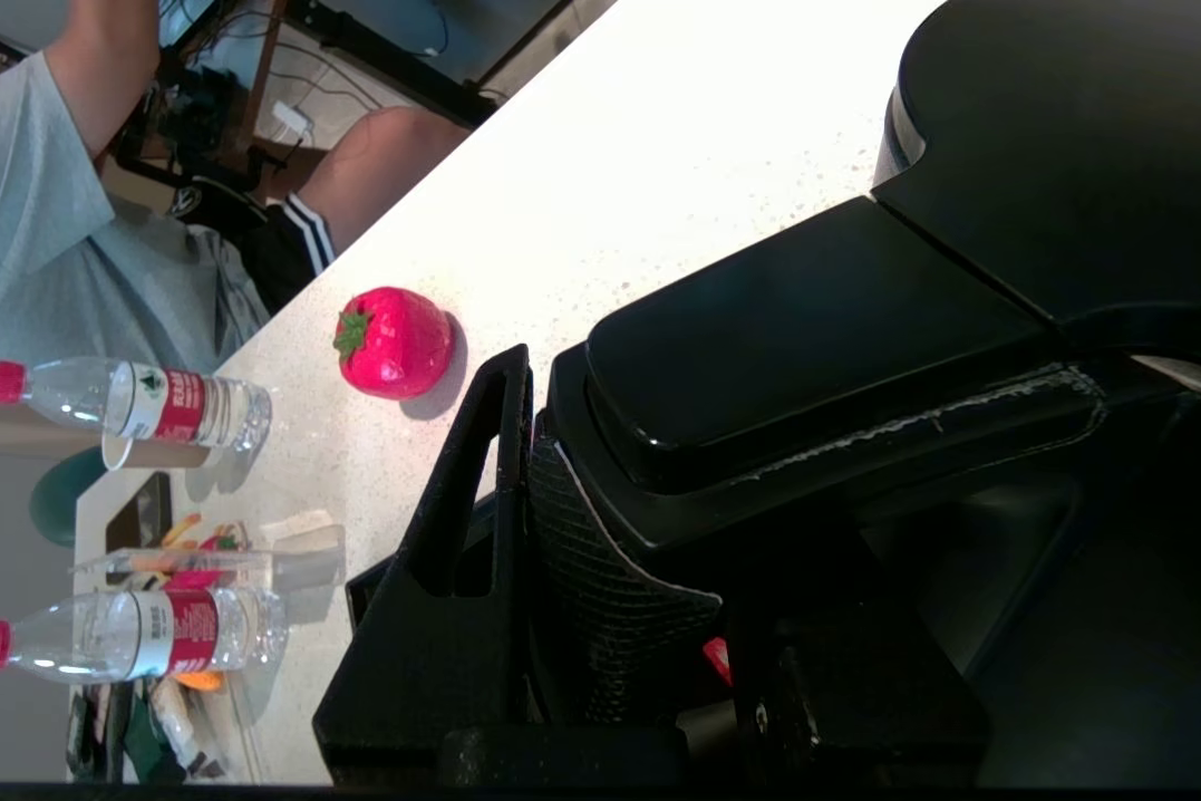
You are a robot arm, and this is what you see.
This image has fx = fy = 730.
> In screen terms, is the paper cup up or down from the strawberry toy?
down
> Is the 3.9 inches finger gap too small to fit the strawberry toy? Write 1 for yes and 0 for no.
0
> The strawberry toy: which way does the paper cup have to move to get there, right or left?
right
